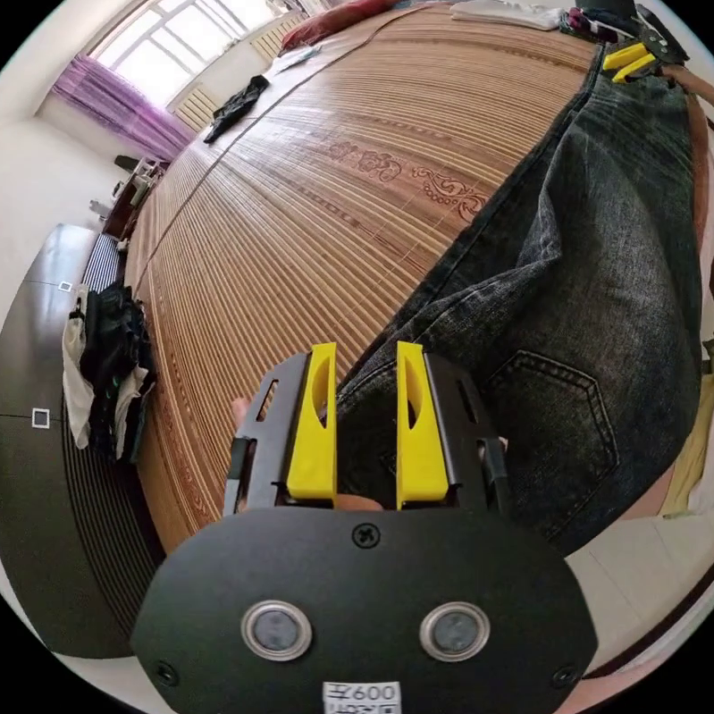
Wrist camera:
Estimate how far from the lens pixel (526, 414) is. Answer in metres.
about 0.227 metres

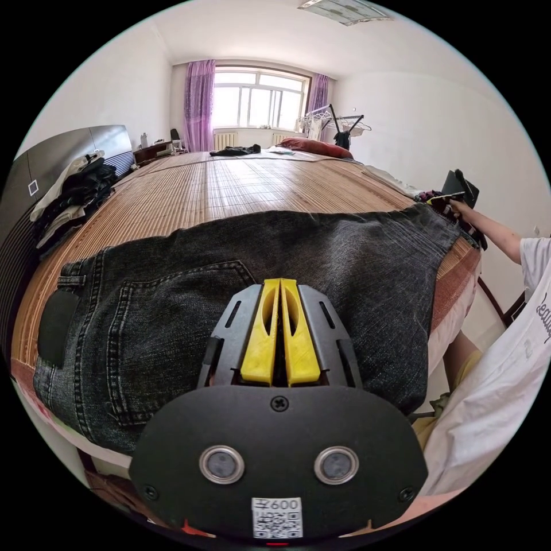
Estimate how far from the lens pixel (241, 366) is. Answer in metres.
about 0.065 metres

